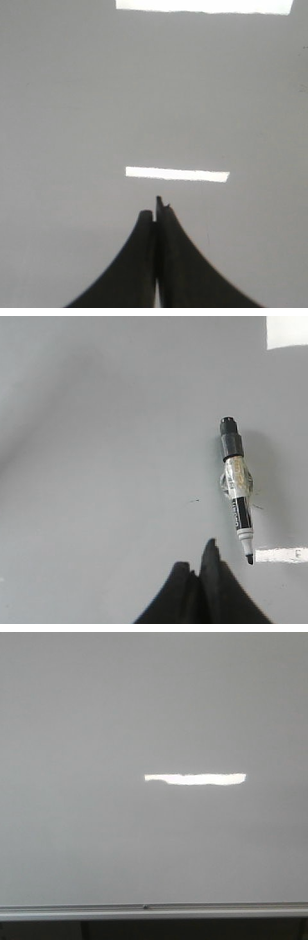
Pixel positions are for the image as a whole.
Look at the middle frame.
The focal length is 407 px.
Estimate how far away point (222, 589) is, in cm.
10.1
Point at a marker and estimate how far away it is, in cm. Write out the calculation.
Location: (235, 487)
Edge pixels: (220, 422), (253, 541)
Size in pixels = sqrt((253 - 220)^2 + (541 - 422)^2) = 123 px
Real size: about 11.5 cm
Distance = focal length * real size / size in pixels = 407 * 11.5 / 123 = 38.1 cm
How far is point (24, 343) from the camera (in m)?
0.426
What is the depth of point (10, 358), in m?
0.424
